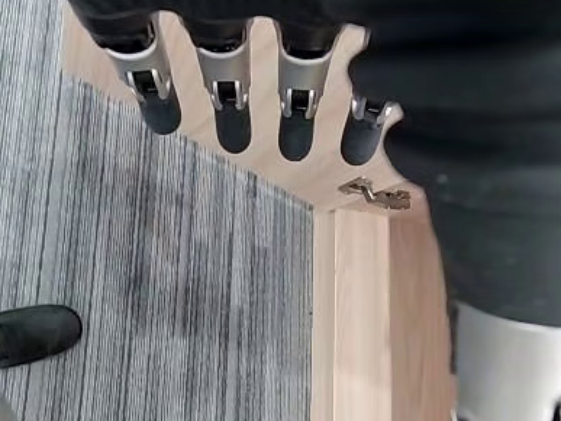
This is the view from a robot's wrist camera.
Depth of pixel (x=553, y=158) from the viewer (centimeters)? About 5.3 cm
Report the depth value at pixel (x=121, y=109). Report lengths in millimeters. About 624 mm
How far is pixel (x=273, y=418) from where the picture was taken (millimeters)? About 636 mm
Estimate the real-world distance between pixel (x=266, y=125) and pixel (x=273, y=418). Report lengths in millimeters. About 412 mm
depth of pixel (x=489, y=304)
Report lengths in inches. About 2.6 in
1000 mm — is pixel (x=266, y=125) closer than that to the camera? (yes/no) Yes
